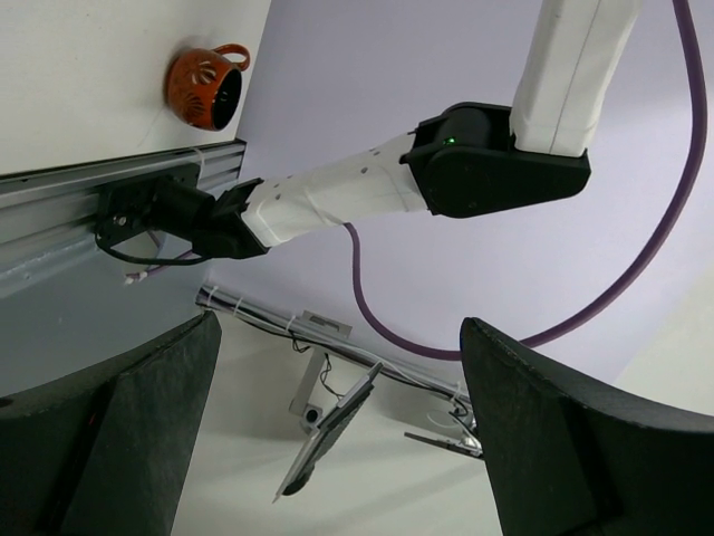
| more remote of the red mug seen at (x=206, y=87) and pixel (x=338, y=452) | pixel (x=338, y=452) |
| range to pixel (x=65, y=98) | 33.2cm |
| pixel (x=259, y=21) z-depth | 63.1cm |
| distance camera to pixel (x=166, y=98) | 47.1cm |
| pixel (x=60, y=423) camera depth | 7.0cm |
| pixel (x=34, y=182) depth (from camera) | 33.1cm |
